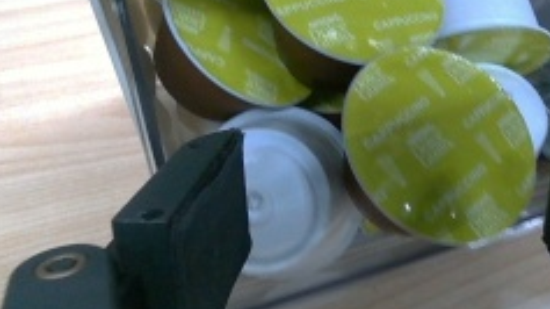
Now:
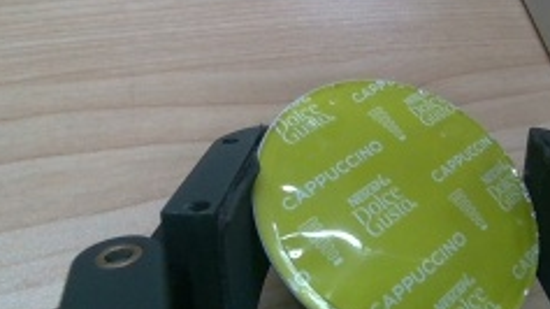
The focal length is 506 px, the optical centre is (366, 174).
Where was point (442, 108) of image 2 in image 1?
moved
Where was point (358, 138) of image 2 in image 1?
moved
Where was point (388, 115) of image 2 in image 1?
moved
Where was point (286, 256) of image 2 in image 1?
moved
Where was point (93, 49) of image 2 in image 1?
out of view
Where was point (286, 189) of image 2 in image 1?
moved
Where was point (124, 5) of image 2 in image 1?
out of view
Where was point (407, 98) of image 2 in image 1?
moved
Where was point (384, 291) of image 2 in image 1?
moved
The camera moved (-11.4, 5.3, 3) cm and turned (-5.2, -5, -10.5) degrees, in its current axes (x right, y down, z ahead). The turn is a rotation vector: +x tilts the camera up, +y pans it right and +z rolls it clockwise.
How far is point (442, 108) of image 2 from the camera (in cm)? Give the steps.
In image 1: it moved, so can't triangulate
Depth by eye ≈ 9.1 cm
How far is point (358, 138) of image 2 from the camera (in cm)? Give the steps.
In image 1: it moved, so can't triangulate
Depth by eye ≈ 8.4 cm
